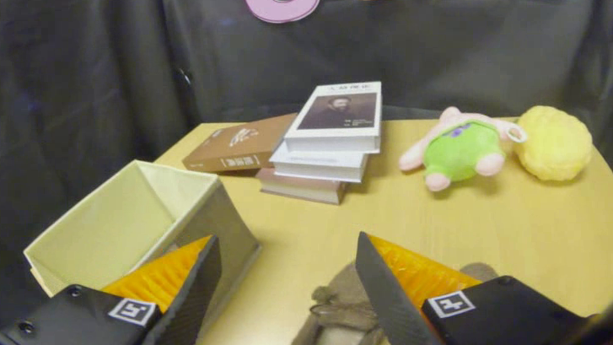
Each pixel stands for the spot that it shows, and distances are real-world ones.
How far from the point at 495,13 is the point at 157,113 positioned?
3.719 feet

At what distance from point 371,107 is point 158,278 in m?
0.497

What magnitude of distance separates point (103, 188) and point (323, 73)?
701mm

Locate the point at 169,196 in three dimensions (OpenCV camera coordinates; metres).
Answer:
(-0.207, 0.049, 0.387)

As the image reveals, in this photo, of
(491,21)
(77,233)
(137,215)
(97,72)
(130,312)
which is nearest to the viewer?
(130,312)

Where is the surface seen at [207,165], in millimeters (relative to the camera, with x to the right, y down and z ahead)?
(-216, -13, 578)

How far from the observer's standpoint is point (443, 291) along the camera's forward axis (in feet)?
0.296

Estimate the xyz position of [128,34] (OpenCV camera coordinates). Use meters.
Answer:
(-0.616, -0.523, 0.692)

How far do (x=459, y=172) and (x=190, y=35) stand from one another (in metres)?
0.966

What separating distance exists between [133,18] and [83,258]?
893mm

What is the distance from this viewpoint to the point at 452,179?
0.405 metres

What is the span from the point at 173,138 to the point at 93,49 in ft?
1.618

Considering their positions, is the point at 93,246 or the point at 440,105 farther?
the point at 440,105

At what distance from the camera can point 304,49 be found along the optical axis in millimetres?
767

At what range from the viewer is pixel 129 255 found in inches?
15.06

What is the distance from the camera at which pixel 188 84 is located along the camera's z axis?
3.136 feet

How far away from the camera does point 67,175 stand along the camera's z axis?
1.963 ft

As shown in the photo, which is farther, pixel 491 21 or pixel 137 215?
pixel 491 21

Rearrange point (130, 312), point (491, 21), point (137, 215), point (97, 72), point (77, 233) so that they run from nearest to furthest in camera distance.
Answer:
point (130, 312)
point (77, 233)
point (137, 215)
point (491, 21)
point (97, 72)

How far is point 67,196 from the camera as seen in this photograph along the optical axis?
0.596 m

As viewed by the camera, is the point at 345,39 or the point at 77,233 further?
the point at 345,39

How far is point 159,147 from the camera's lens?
0.927m

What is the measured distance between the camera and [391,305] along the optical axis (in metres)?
0.096
